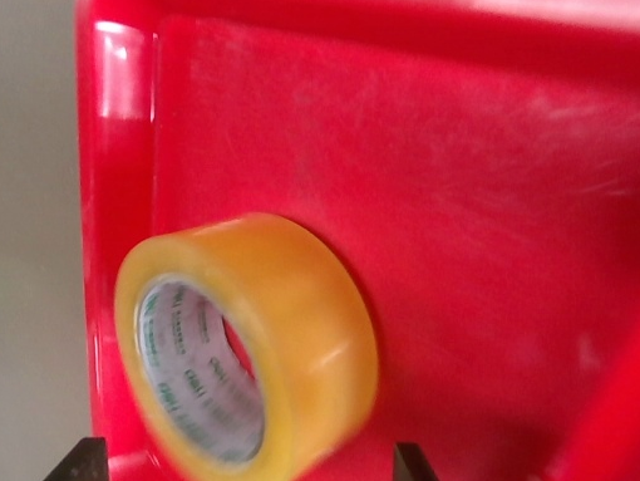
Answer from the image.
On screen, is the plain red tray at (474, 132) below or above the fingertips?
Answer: The plain red tray at (474, 132) appears above the fingertips in the frame.
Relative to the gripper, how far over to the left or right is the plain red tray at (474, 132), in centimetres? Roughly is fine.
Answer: Probably 7 centimetres right.
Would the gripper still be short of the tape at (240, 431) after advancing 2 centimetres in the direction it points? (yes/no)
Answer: Yes.
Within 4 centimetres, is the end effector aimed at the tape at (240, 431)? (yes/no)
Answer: Yes.
